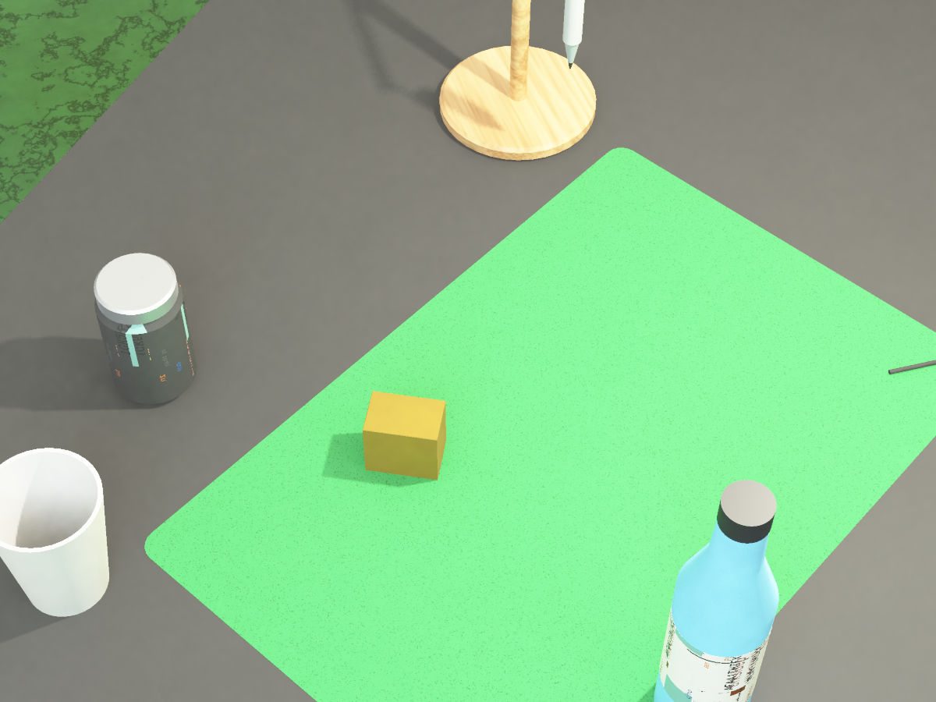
Operator: Is the distance from the camera to the cup at (48, 516) smaller than the distance from the camera to the bottle at (722, 605)?
A: No
B: Yes
Robot: A
Operator: Which sits closer to the camera, the jar at (144, 328) or the spot at (544, 84), in this frame?
A: the jar at (144, 328)
B: the spot at (544, 84)
Robot: A
Operator: Depth-wise, which is further back, the spot at (263, 489) or the spot at (593, 123)?
A: the spot at (593, 123)
B: the spot at (263, 489)
Robot: A
Operator: what depth is the block at (405, 435) at
A: 115.7 cm
B: 67.0 cm
Robot: A
